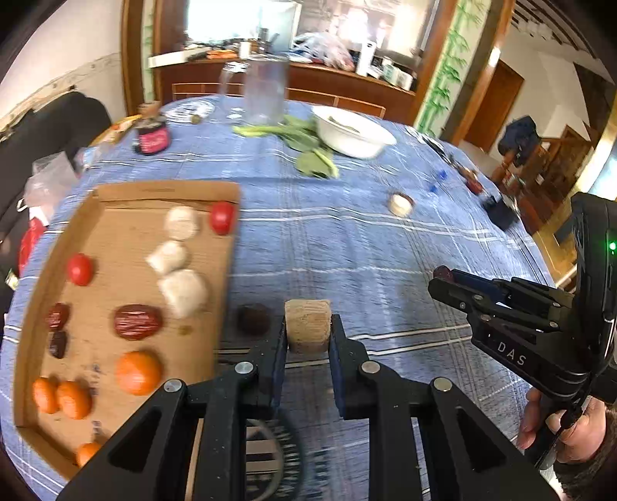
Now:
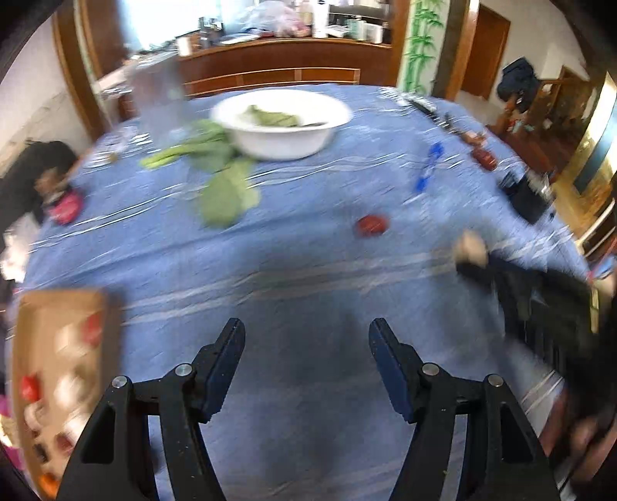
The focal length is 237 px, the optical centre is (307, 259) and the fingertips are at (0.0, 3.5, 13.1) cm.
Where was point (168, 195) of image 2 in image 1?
[270, 154]
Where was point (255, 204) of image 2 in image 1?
[338, 175]
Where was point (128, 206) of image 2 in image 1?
[226, 154]
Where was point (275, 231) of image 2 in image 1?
[351, 191]
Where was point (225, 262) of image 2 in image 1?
[323, 199]
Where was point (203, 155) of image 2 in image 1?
[293, 138]
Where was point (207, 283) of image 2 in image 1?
[310, 207]
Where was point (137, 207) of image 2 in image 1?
[237, 155]
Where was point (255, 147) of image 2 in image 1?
[337, 143]
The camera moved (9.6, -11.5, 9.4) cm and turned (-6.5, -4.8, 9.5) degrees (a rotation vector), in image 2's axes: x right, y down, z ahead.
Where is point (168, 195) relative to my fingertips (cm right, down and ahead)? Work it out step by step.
Match in image 1: (270, 154)
Lens distortion: too large to triangulate
Estimated depth ≈ 22.7 cm
Right of the camera ≈ -15.7 cm
Down from the camera ≈ -7.2 cm
From the fingertips = (right, down, depth) - fingertips = (-15.7, -7.2, 22.7) - (0.0, 3.5, 13.1) = (-15.7, -10.7, 9.6) cm
Between the fingers? no
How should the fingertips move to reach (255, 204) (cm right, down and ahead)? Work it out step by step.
Match in image 1: (338, 175)
Lens distortion: small
With the camera's turn undone = (338, 175) rotated by (6.5, 4.8, -9.5) degrees = (343, 136)
Disparity in x = 343 - 255 = 88 px
Pixels from centre = 343 - 307 = 36 px
Depth = (focal length * move right - pixels from centre * move ahead) / disparity = (237 * 9.6 - 36 * 9.4) / 88 = (2275.2 - 338.4) / 88 = 1936.8 / 88 = 22.0 cm
Right of the camera ≈ -5.0 cm
Down from the camera ≈ -5.3 cm
From the fingertips = (right, down, depth) - fingertips = (-5.0, -5.3, 22.0) - (0.0, 3.5, 13.1) = (-5.0, -8.8, 8.9) cm
Between the fingers? no
